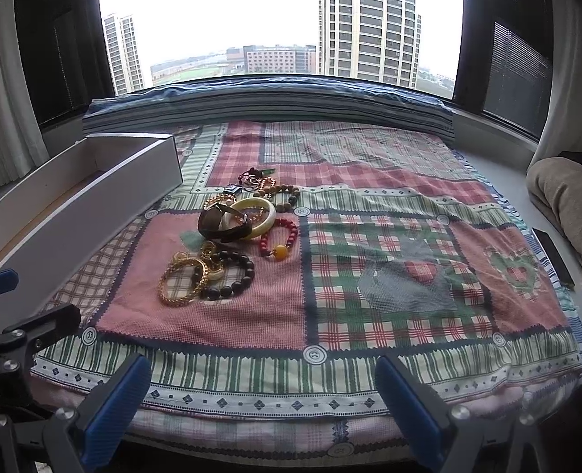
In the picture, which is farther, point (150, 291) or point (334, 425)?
point (150, 291)

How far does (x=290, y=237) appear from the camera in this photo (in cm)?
36.9

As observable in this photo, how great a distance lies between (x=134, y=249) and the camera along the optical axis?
35.0 centimetres

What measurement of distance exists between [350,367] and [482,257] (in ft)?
1.00

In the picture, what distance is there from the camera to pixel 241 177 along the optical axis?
18.70 inches

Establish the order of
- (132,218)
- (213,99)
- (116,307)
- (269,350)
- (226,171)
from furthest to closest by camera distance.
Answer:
(213,99)
(226,171)
(132,218)
(116,307)
(269,350)

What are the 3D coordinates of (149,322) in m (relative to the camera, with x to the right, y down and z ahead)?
(-0.151, 0.089, 0.254)

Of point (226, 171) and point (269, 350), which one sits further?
point (226, 171)

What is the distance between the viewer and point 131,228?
385 mm

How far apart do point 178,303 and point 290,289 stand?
12.7cm

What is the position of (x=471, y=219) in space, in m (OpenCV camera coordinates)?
(0.342, -0.044, 0.437)

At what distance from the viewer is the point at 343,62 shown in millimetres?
779

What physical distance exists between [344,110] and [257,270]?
60.6 centimetres

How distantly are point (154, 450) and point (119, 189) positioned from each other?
37.3 cm

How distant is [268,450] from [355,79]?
971 millimetres

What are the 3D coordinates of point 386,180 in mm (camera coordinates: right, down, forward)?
(183, -110, 498)

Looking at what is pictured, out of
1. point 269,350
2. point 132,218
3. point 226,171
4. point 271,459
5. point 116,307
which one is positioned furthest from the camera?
point 226,171

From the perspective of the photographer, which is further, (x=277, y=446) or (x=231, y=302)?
(x=231, y=302)

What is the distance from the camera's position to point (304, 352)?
25.0cm

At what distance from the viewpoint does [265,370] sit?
0.755 ft

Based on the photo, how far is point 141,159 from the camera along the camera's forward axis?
0.38 meters

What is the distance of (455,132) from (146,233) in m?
0.92

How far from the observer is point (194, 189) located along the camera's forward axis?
473 millimetres
